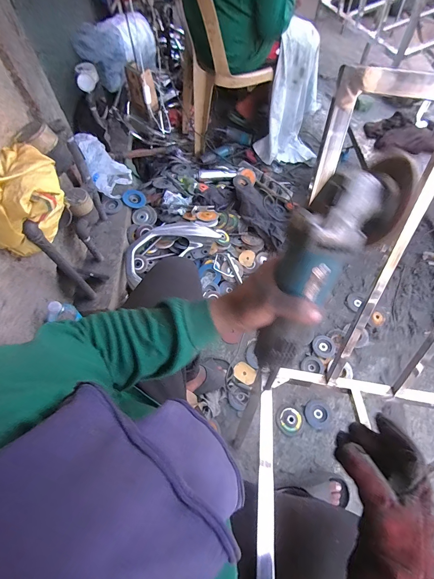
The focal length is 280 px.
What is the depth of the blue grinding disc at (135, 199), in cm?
125.6
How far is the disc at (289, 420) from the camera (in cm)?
98.3
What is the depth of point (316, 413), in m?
0.998
